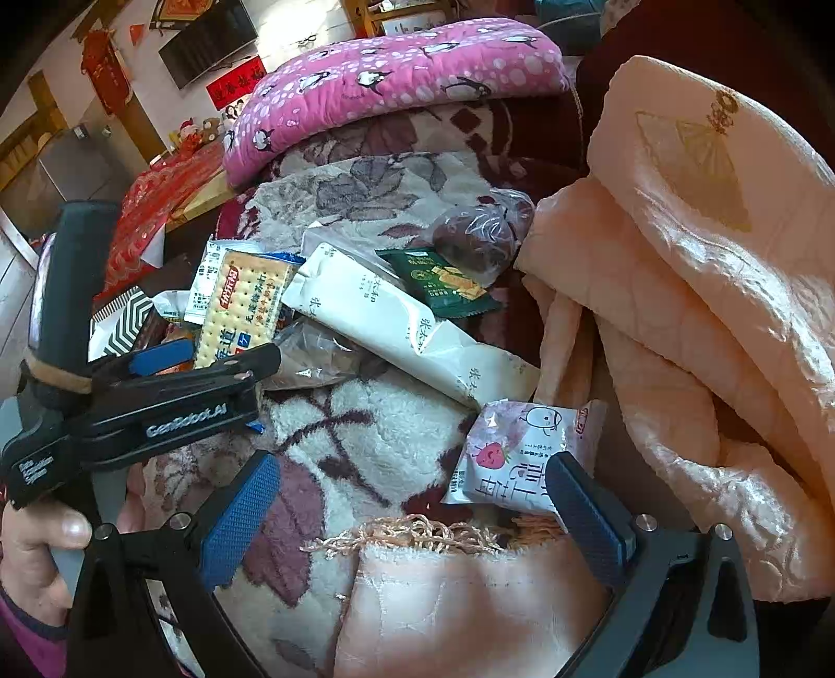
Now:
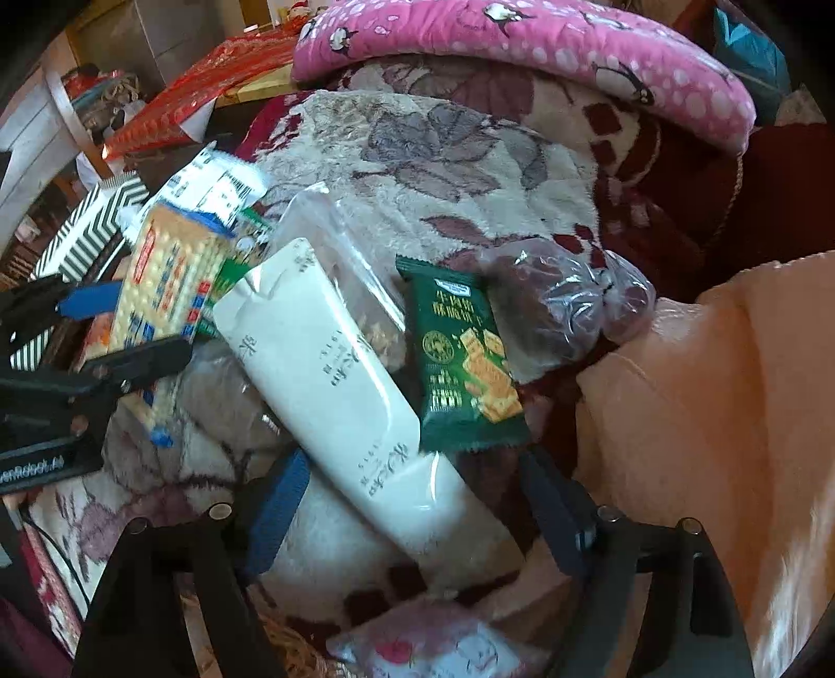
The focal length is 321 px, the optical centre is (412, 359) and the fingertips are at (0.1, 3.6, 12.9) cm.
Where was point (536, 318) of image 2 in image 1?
[470, 245]
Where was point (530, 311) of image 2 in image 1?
[466, 244]
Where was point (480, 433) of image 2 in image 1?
[468, 307]
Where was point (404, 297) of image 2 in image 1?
[390, 264]
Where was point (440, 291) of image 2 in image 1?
[409, 256]
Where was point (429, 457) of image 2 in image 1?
[444, 322]
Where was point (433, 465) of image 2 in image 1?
[450, 325]
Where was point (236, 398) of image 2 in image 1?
[314, 344]
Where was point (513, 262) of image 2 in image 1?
[443, 226]
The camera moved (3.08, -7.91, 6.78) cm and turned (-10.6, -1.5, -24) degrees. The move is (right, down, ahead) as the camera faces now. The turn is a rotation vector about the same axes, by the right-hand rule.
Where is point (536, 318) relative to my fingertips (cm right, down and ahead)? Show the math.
Same point in image 1: (470, 245)
Lens distortion: small
Without the rotation = (470, 245) rotated by (10.6, 1.5, 24) degrees = (542, 213)
Shift in y = 213 − 318 = -105 px
Pixels from centre = 213 − 359 = -146 px
Depth = (focal length × move down − pixels from centre × move ahead) ÷ shift = (321 × (-7.91) − (-146) × 6.78) ÷ (-105) = (-2539.11 − (-989.88)) ÷ (-105) = -1549.23 ÷ (-105) = 14.8 cm
Right of the camera ≈ 6.1 cm
Down from the camera ≈ -2.0 cm
Offset = (right, down, depth) − fingertips = (6.1, -2.0, 14.8) − (0.1, 3.6, 12.9) = (6.0, -5.6, 1.9) cm
Would the fingertips close on that exact spot? no
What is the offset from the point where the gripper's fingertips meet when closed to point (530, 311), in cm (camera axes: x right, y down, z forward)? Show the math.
Same point in image 1: (466, 244)
Lens distortion: small
Without the rotation = (466, 244) rotated by (10.6, 1.5, 24) degrees = (538, 210)
Shift in y = 210 − 311 = -101 px
Pixels from centre = 210 − 359 = -149 px
Depth = (focal length × move down − pixels from centre × move ahead) ÷ shift = (321 × (-7.91) − (-149) × 6.78) ÷ (-101) = (-2539.11 − (-1010.22)) ÷ (-101) = -1528.89 ÷ (-101) = 15.1 cm
Right of the camera ≈ 5.9 cm
Down from the camera ≈ -2.4 cm
Offset = (right, down, depth) − fingertips = (5.9, -2.4, 15.1) − (0.1, 3.6, 12.9) = (5.8, -6.0, 2.2) cm
Would the fingertips close on that exact spot? no
